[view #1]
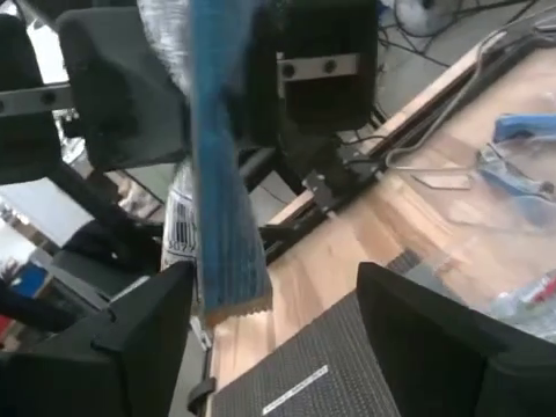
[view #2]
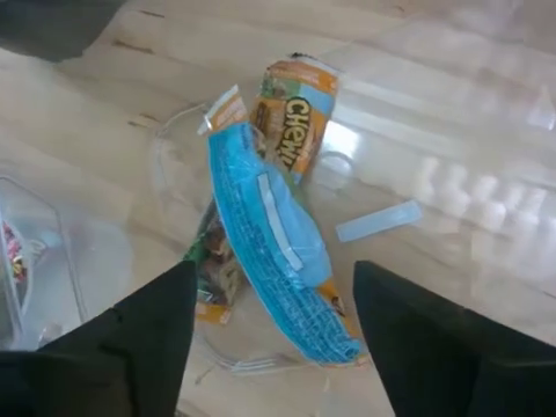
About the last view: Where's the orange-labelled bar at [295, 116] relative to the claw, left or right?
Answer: Right
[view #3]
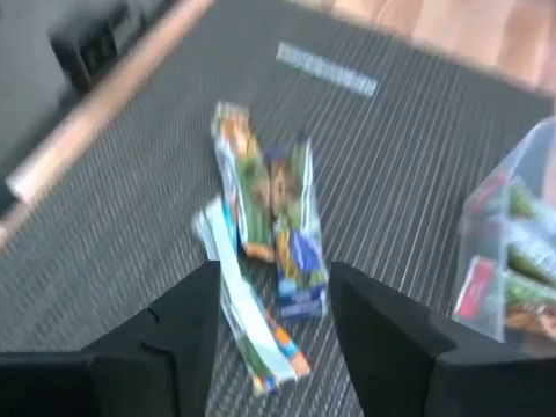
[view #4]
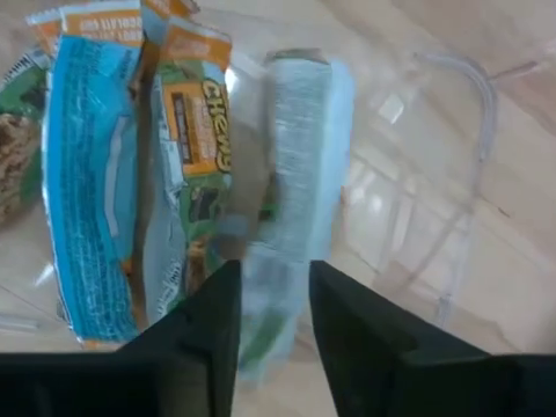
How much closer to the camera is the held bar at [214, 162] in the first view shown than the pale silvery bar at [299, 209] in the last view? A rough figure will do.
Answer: 49 mm
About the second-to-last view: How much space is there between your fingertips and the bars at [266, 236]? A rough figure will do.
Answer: 151 mm
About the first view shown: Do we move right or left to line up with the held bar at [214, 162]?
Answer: Left
